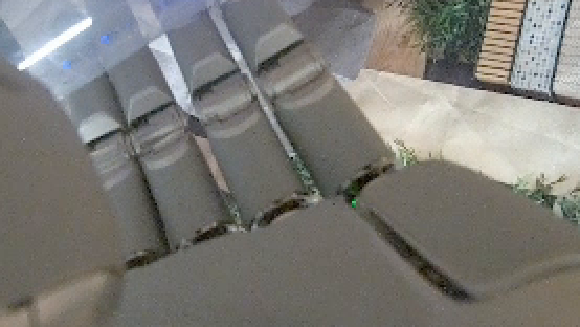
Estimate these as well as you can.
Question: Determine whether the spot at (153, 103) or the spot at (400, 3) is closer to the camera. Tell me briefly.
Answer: The nearer one is the spot at (153, 103).

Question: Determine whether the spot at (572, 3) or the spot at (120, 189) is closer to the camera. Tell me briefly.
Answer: The nearer one is the spot at (120, 189).

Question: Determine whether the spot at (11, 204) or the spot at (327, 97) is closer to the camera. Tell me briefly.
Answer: The nearer one is the spot at (11, 204).

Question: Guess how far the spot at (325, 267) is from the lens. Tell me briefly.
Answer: 6.8 cm or so.

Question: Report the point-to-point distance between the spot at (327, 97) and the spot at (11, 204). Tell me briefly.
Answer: 7.5 cm or so.

